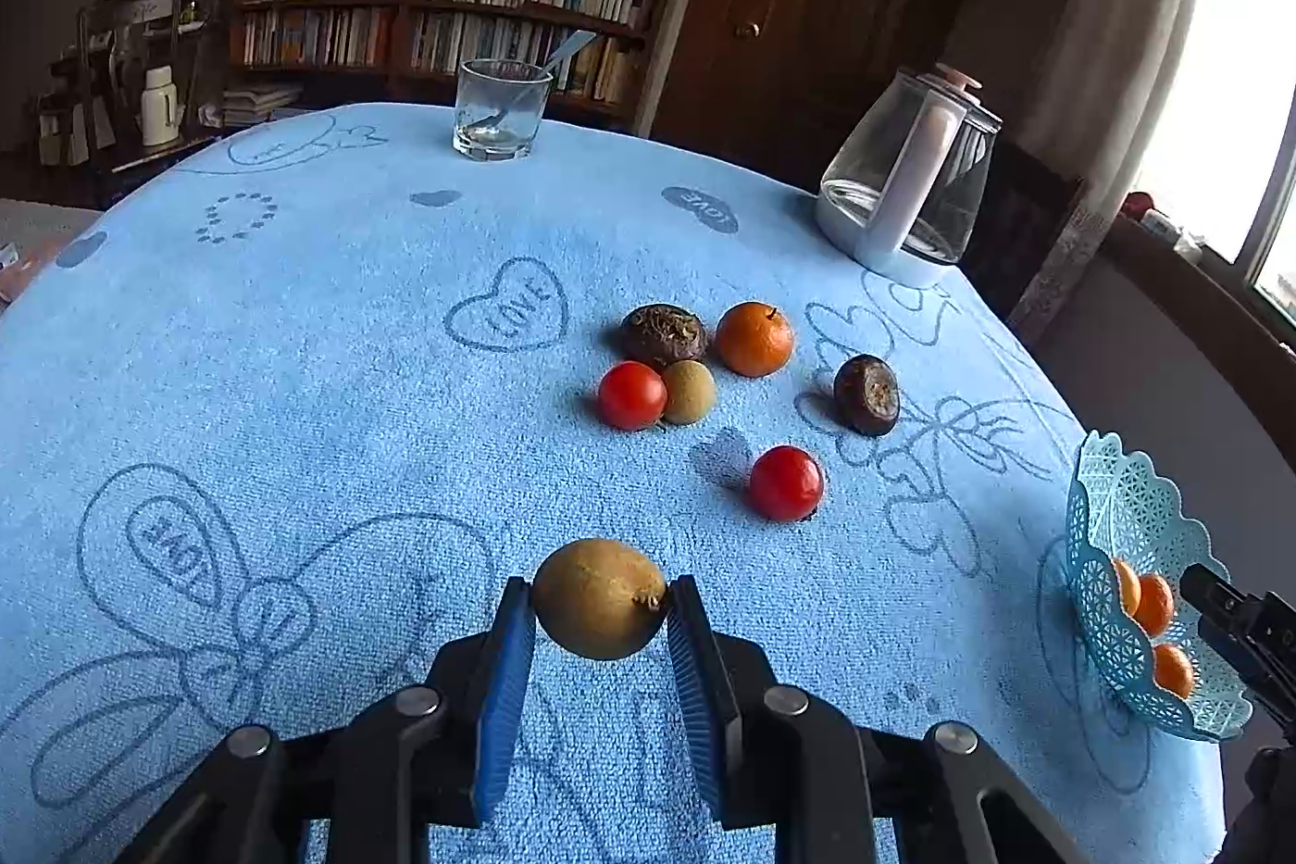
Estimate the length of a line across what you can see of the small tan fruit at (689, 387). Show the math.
True span ≈ 2.7 cm
Edges: (689, 360), (690, 423)
Apparent span = √((690 − 689)² + (423 − 360)²) = 63 px
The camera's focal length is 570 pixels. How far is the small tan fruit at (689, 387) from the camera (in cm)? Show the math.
Depth = focal length × true span ÷ apparent span = 570 × 2.7 ÷ 63 = 24.4 cm
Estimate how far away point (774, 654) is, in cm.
17.7
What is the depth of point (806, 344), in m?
0.318
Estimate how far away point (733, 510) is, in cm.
21.8
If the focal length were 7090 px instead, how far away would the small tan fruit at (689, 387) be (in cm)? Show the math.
Depth = focal length × true span ÷ apparent span = 7090 × 2.7 ÷ 63 = 303.9 cm
